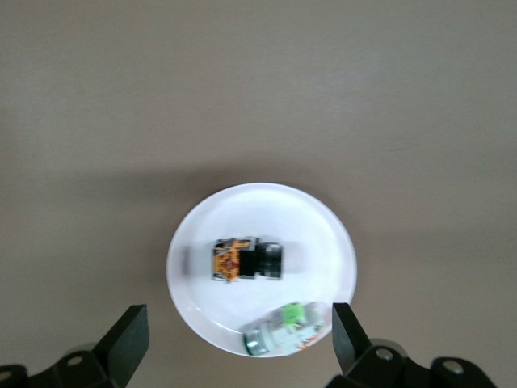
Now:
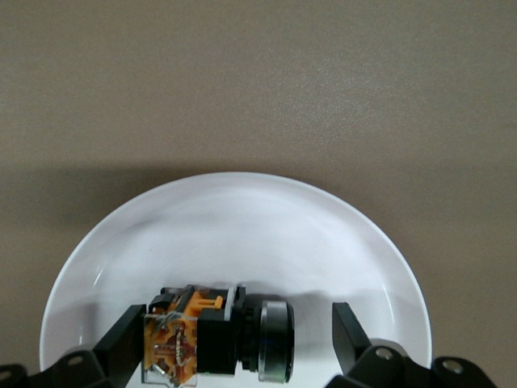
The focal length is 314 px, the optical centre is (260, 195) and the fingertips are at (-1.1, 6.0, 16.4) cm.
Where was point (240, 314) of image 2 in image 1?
[258, 248]
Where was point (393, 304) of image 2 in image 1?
[337, 245]
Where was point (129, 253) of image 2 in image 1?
[203, 222]
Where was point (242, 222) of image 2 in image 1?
[258, 206]
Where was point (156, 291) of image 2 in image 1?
[216, 240]
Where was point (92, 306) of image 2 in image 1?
[187, 247]
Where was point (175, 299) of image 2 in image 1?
[227, 243]
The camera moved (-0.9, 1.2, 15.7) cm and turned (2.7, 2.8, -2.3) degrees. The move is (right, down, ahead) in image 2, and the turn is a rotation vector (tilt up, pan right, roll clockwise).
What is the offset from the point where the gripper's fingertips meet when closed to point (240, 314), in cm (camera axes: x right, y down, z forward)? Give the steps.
Same point in image 1: (258, 248)
Lens distortion: small
With the camera's turn undone = (258, 248) rotated by (-2.7, -2.8, 2.3) degrees = (240, 263)
Shift in y = 263 - 314 = -51 px
Pixels from centre = 263 - 195 = 68 px
Depth = (focal length * move down - pixels from centre * move ahead) / shift = (314 * 1.2 - 68 * 15.7) / (-51) = (376.8 - 1067.6) / (-51) = -690.8 / (-51) = 13.5 cm
Right of the camera = (x - centre x) * depth / focal length = (240 - 260) * 13.5 / 314 = -0.9 cm
Down from the camera = (y - centre y) * depth / focal length = (314 - 195) * 13.5 / 314 = 5.1 cm
Offset = (right, down, depth) - fingertips = (-0.9, 5.1, 13.5) - (-1.1, 6.0, 16.4) = (0.2, -0.9, -2.9) cm
Between the fingers? maybe
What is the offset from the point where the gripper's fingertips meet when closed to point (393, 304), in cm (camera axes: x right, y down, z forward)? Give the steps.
Same point in image 1: (337, 245)
Lens distortion: small
With the camera's turn undone = (337, 245) rotated by (-2.7, -2.8, 2.3) degrees = (319, 262)
Shift in x = 319 - 393 = -74 px
Pixels from centre = 319 - 260 = 59 px
Depth = (focal length * move right - pixels from centre * move ahead) / shift = (314 * (-0.9) - 59 * 15.7) / (-74) = (-282.6 - 926.3) / (-74) = -1208.9 / (-74) = 16.3 cm
Right of the camera = (x - centre x) * depth / focal length = (393 - 260) * 16.3 / 314 = 6.9 cm
Down from the camera = (y - centre y) * depth / focal length = (304 - 195) * 16.3 / 314 = 5.7 cm
Offset = (right, down, depth) - fingertips = (6.9, 5.7, 16.3) - (-1.1, 6.0, 16.4) = (8.0, -0.3, -0.1) cm
Between the fingers? no
